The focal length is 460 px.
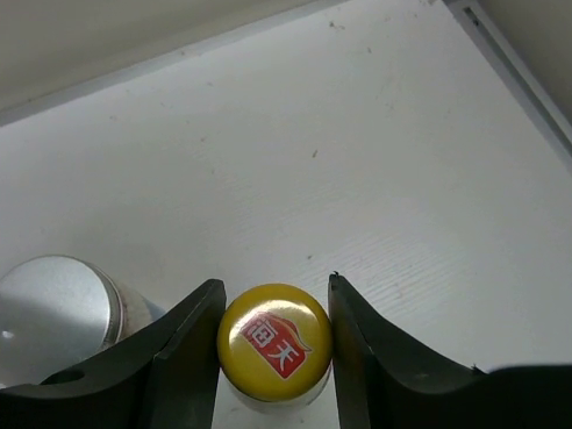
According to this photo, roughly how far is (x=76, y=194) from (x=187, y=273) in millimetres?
118

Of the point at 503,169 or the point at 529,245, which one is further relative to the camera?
the point at 503,169

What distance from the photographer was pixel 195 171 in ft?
1.256

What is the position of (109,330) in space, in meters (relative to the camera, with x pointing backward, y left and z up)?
(-0.192, 0.074, -0.049)

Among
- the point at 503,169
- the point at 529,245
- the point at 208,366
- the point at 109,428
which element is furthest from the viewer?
the point at 503,169

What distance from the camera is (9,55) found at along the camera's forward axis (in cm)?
38.2

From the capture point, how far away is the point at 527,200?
37.1cm

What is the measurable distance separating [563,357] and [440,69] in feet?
0.865

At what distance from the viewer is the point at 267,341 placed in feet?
0.411

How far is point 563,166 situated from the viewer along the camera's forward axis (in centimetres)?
38.4

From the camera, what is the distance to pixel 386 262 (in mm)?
352

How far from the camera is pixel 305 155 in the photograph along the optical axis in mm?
388

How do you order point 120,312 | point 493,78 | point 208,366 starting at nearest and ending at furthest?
point 208,366
point 120,312
point 493,78

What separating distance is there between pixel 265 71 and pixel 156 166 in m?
0.133

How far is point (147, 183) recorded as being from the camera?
0.380m

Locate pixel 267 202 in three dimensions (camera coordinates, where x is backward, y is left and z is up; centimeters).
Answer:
(-37.1, 1.4, 0.9)

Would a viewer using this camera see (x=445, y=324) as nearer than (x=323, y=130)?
Yes

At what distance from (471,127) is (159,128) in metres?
0.271

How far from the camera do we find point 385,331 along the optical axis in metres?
0.095

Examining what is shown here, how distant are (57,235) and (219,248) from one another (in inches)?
5.11

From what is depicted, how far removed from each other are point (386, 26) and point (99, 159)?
0.292 m

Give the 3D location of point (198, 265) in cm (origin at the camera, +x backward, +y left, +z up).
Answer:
(-35.2, 6.7, -3.9)

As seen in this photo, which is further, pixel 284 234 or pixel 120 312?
pixel 284 234
